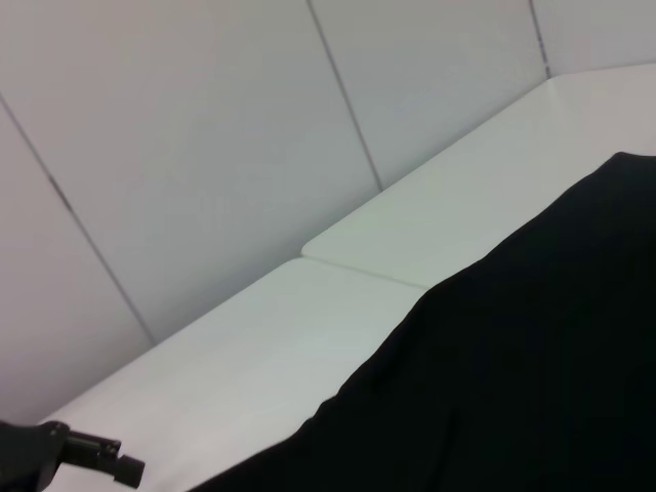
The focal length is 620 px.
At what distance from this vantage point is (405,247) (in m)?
0.716

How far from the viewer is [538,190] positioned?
27.87 inches

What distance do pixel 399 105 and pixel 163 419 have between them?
553mm

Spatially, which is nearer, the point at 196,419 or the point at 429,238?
the point at 196,419

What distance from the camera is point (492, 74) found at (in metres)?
0.988

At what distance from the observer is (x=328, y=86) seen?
2.768ft

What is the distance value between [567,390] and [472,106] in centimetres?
65.0

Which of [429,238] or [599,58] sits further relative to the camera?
[599,58]

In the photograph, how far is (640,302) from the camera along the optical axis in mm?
465

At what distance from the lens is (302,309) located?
26.88 inches

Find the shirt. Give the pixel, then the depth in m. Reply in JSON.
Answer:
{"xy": [533, 390], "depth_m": 0.429}

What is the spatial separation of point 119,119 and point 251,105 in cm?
16.4

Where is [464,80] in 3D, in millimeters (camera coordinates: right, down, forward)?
(202, -259, 963)

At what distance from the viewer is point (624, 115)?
797 millimetres

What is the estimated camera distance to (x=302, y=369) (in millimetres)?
575

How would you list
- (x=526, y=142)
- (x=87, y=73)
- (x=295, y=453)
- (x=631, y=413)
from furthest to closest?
(x=526, y=142) > (x=87, y=73) > (x=295, y=453) > (x=631, y=413)

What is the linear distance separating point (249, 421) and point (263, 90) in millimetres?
439

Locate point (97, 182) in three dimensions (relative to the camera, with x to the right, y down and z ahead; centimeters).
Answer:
(-27.1, -7.5, 71.8)
